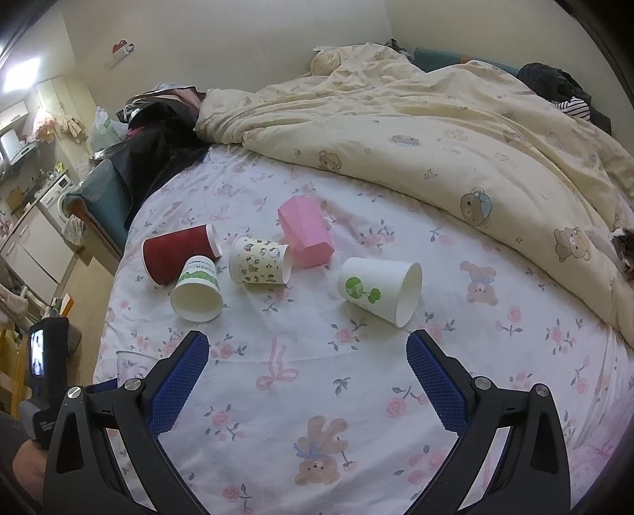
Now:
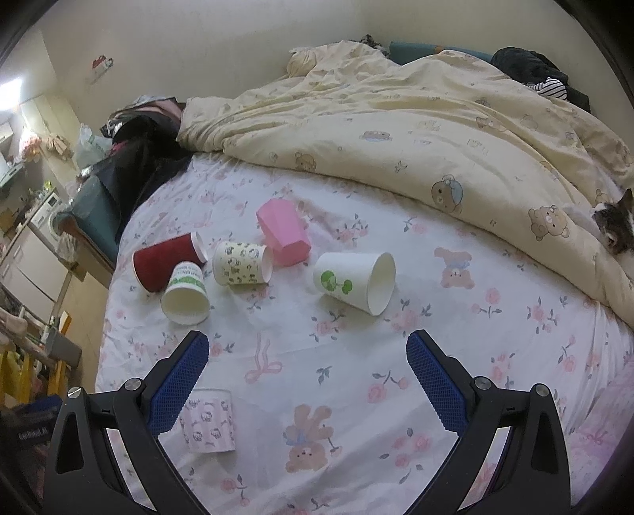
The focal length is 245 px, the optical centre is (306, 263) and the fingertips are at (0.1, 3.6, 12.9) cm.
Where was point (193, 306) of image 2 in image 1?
[205, 302]
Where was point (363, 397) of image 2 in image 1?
[382, 412]
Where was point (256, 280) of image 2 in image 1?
[275, 280]
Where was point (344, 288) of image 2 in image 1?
[371, 297]
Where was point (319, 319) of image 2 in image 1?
[339, 326]
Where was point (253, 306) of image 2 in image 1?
[269, 308]
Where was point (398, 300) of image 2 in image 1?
[423, 313]
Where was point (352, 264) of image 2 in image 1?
[381, 272]
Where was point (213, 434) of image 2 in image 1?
[218, 441]
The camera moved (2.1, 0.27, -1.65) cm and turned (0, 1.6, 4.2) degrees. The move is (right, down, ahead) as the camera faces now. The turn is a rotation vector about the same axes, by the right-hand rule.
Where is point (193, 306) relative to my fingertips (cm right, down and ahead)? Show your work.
Match in image 1: (205, 302)
Lens distortion: small
Corrected for the turn = (205, 302) rotated by (0, -1.6, -4.2) degrees = (200, 310)
Disparity in x = 200 - 193 = 7 px, too small to triangulate
Estimated depth ≈ 31.8 cm
Right of the camera ≈ -16.1 cm
Down from the camera ≈ 6.0 cm
From the fingertips = (right, down, depth) - fingertips = (-16.1, 6.0, 31.8) - (0.1, 3.6, 12.9) = (-16.2, 2.4, 18.9) cm
Between the fingers? no
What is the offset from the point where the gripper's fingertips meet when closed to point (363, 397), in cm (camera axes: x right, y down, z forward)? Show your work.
Match in image 1: (382, 412)
Lens distortion: too large to triangulate
Estimated depth ≈ 21.9 cm
Right of the camera ≈ 5.8 cm
Down from the camera ≈ 13.8 cm
From the fingertips = (right, down, depth) - fingertips = (5.8, 13.8, 21.9) - (0.1, 3.6, 12.9) = (5.7, 10.2, 9.0) cm
Between the fingers? no
